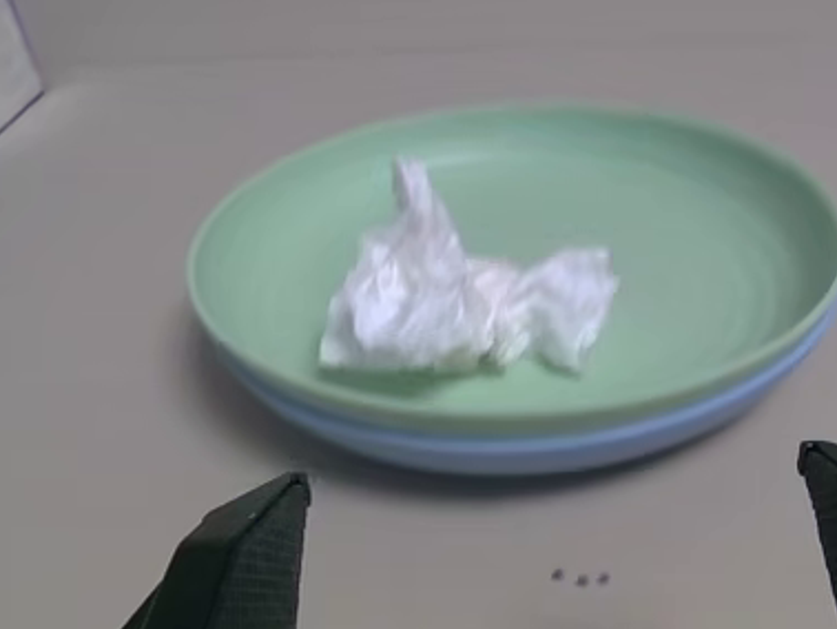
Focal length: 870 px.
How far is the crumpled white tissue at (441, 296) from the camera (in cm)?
24.6
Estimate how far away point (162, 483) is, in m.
0.243
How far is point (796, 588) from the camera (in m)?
0.201
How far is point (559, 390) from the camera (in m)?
0.250
